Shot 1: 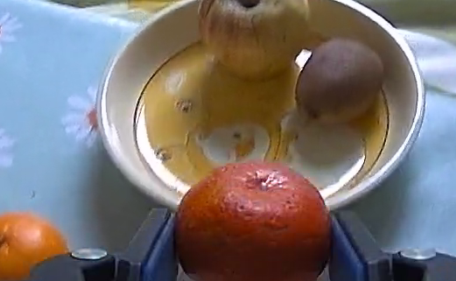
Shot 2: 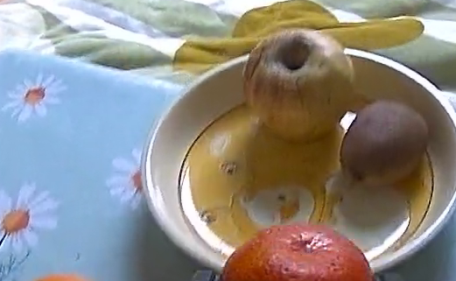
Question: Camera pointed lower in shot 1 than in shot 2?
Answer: yes

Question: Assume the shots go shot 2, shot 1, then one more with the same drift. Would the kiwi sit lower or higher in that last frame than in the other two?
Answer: higher

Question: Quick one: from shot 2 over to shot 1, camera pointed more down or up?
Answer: down

